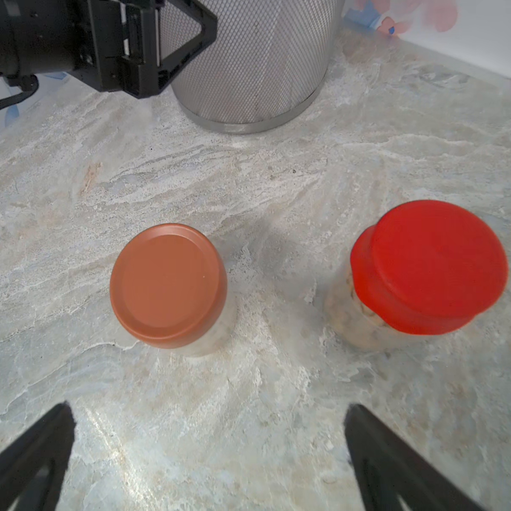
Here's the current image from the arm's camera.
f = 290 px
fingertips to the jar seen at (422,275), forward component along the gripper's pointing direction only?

71 millimetres

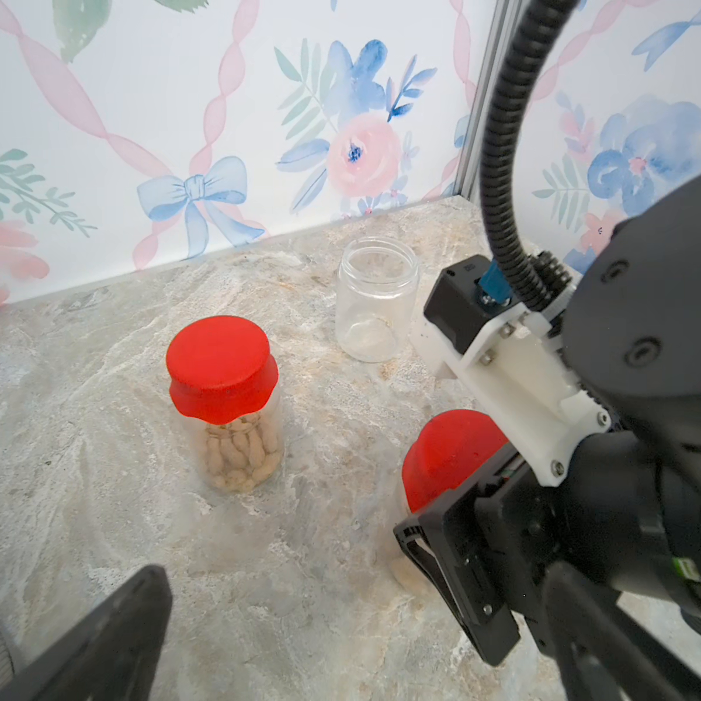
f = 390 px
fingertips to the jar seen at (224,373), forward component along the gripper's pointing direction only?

147 millimetres

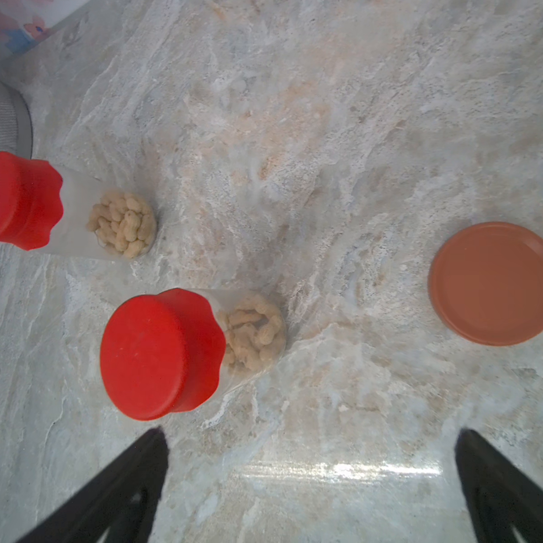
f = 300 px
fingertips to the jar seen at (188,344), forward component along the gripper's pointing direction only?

65 millimetres

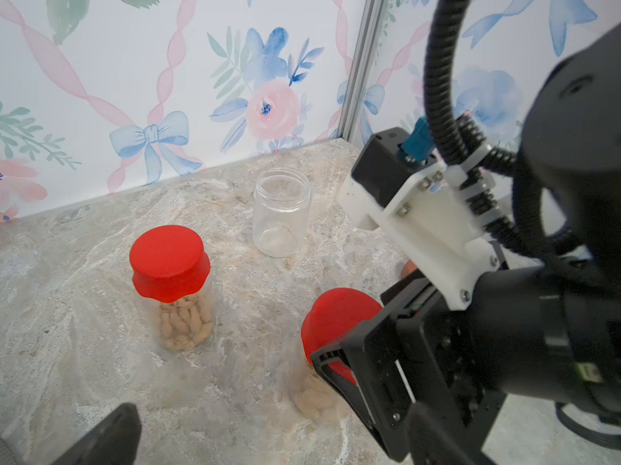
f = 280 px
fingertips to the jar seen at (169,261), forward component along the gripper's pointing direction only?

153 millimetres

